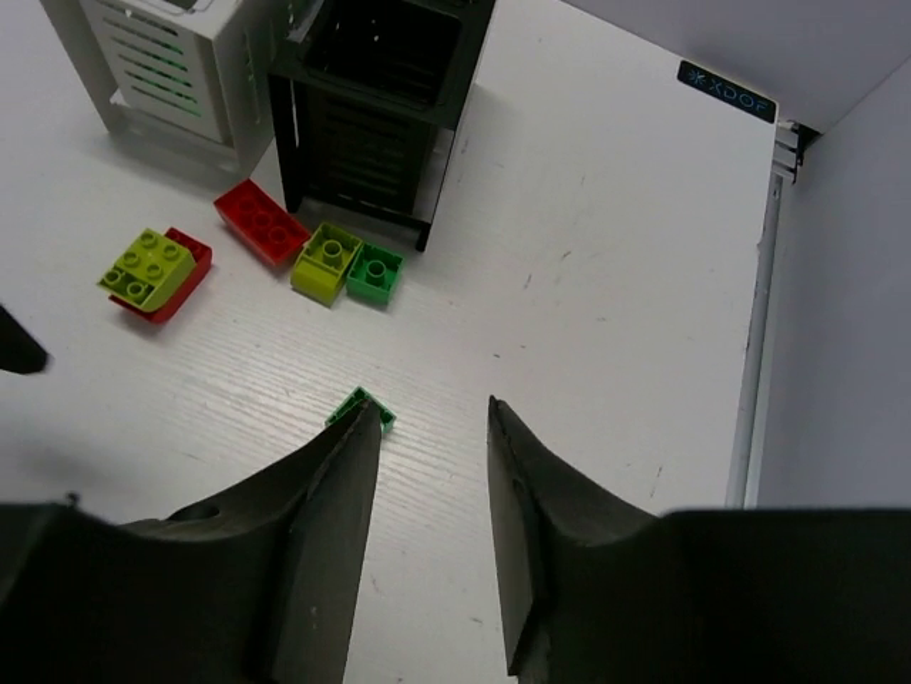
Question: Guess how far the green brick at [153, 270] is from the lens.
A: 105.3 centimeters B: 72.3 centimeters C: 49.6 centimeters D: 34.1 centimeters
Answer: D

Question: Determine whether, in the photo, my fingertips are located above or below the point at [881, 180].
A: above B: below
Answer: B

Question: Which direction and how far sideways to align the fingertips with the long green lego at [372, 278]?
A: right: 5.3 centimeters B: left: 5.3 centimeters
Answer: B

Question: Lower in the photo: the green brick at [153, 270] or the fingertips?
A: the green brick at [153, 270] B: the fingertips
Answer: B

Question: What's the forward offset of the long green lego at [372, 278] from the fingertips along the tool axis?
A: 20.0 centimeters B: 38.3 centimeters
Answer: A

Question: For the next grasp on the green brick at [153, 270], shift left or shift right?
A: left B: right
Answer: A

